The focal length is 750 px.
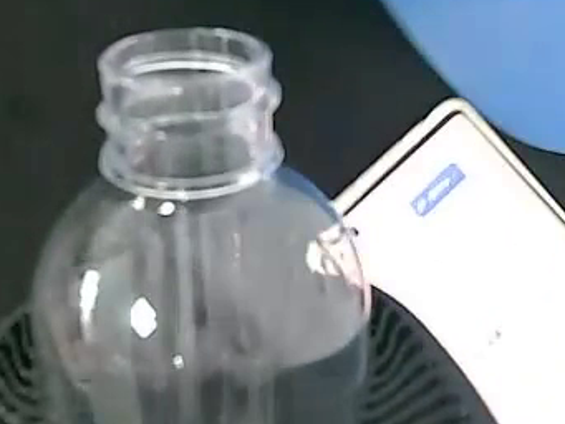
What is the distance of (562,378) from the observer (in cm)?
25.2

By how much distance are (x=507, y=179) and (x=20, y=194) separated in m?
0.163

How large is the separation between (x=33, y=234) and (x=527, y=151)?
0.171 metres

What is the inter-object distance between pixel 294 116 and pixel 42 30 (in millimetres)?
86

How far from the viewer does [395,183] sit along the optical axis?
0.253 m

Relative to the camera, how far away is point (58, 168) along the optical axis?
234mm

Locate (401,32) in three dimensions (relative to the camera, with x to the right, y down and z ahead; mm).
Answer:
(42, -64, 264)

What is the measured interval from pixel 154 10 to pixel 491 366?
162 millimetres

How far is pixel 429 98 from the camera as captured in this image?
0.263 meters

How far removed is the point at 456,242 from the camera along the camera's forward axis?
252 millimetres

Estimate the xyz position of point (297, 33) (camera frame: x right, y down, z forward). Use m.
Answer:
(0.005, -0.061, 0.254)

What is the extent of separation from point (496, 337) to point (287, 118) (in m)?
0.100

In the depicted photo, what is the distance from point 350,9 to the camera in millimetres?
260

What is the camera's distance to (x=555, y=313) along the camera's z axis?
10.04 inches

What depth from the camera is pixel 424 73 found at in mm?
264

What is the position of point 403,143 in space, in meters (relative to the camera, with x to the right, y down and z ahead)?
(0.042, -0.024, 0.257)

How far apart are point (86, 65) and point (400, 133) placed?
107 mm

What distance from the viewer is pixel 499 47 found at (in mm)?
266
